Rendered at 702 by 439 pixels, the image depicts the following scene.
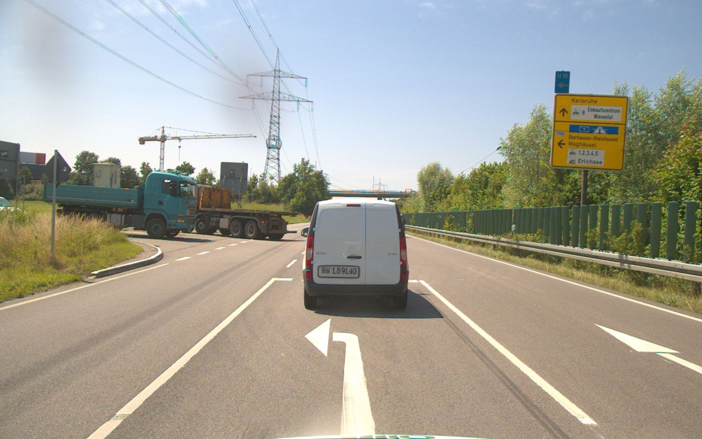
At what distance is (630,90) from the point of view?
21.2 m

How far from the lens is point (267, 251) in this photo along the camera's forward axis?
80.3 feet

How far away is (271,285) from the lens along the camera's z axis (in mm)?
12911

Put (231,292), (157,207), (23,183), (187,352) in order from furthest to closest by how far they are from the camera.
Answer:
(157,207)
(23,183)
(231,292)
(187,352)

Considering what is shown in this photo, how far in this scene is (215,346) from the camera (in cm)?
692

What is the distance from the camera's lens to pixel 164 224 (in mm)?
31001

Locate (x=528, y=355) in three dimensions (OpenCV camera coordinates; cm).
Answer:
(194, 150, 667)

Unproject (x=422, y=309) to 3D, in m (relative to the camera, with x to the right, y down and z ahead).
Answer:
(1.11, 1.50, 9.94)

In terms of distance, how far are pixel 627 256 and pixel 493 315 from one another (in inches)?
254

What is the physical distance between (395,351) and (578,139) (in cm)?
1635

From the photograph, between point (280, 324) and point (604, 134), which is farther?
point (604, 134)

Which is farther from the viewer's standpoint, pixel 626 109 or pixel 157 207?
pixel 157 207

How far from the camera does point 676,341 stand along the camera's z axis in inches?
294

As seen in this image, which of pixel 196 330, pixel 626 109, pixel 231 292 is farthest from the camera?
pixel 626 109

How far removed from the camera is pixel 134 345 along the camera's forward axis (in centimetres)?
702

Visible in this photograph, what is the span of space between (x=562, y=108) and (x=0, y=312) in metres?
18.0

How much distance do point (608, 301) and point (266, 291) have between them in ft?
21.7

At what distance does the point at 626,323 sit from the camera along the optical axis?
8.81m

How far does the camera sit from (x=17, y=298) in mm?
10385

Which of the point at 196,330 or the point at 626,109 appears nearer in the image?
the point at 196,330

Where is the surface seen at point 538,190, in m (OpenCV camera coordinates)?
(9.12, -1.20, 29.62)

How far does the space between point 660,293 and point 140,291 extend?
10.2 meters

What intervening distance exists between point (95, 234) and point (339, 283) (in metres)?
15.1
